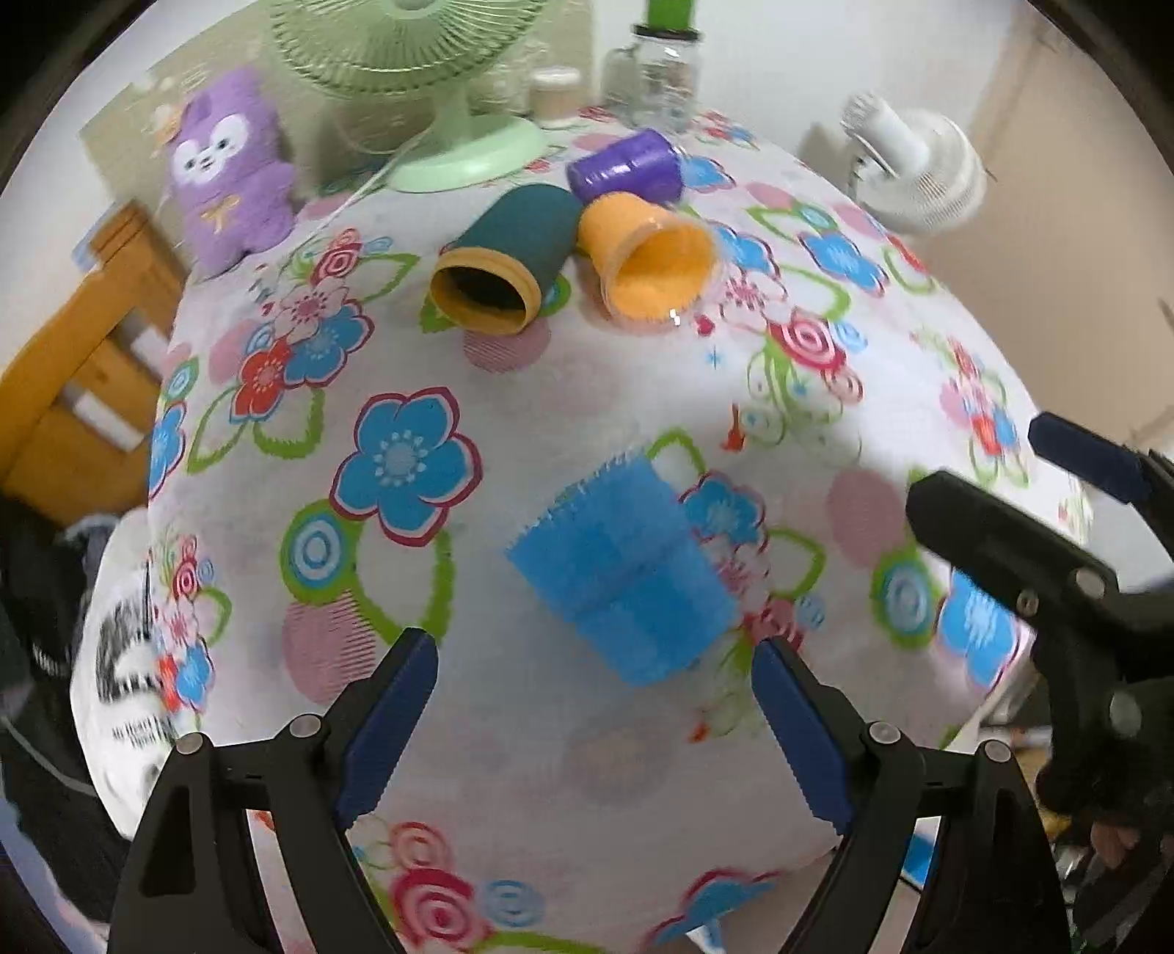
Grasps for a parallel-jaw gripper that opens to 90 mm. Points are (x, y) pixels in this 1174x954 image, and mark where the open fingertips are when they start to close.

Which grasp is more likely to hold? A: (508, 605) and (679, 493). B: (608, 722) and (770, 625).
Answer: A

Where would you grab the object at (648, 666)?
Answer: [[545, 650], [709, 533]]

